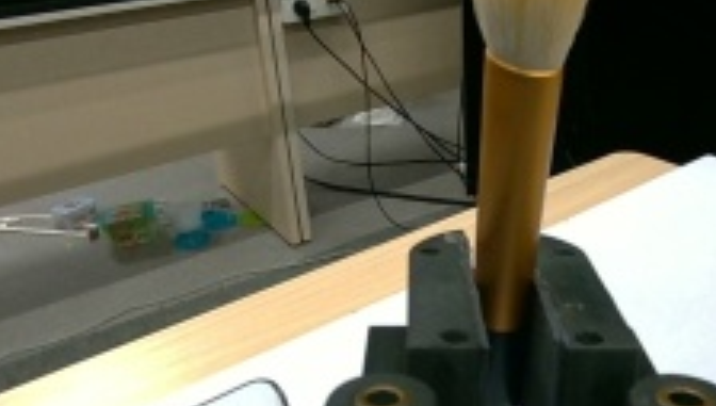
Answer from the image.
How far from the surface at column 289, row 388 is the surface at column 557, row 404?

0.33 m

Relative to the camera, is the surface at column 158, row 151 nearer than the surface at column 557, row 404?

No

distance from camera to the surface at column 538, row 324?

0.09 m

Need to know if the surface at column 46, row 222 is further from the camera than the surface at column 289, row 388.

Yes

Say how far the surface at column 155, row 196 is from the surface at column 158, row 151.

0.58 m

